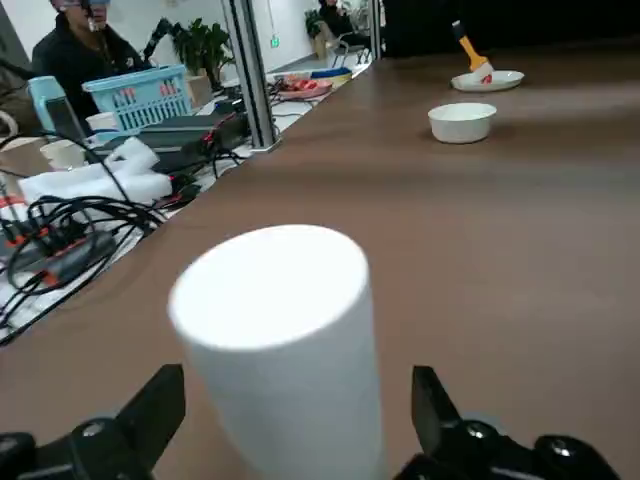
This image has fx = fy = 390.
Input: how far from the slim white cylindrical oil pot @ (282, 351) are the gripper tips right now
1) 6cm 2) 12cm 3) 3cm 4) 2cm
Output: 1
